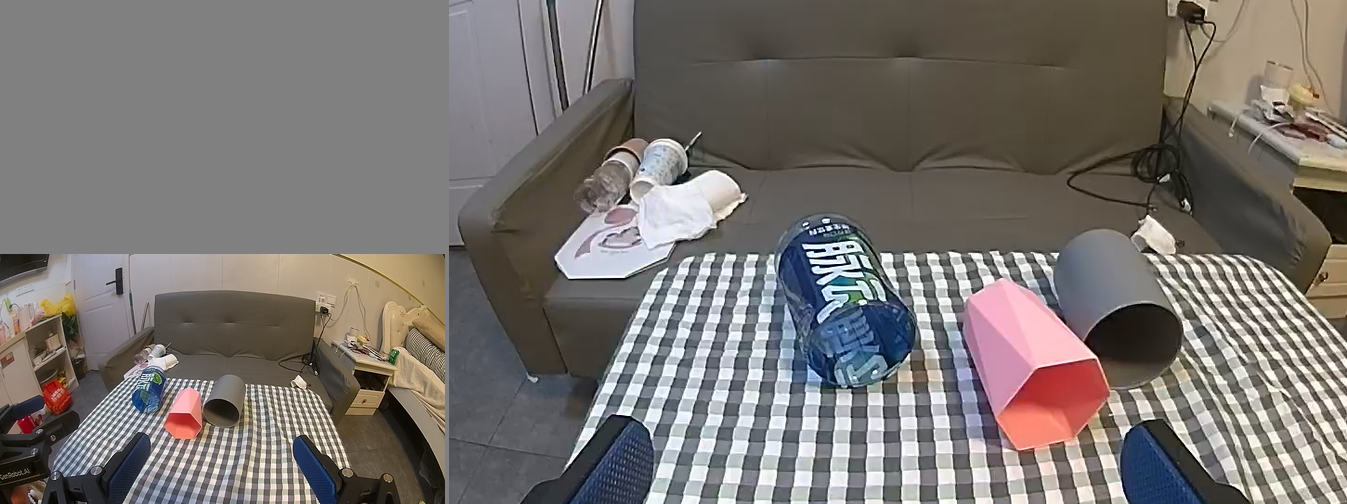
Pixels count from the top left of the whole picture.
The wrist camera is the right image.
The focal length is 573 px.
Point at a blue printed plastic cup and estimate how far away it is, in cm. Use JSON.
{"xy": [847, 312], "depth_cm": 31.2}
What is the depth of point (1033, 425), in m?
0.31
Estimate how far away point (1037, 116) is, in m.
1.14
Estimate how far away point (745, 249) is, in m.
0.88
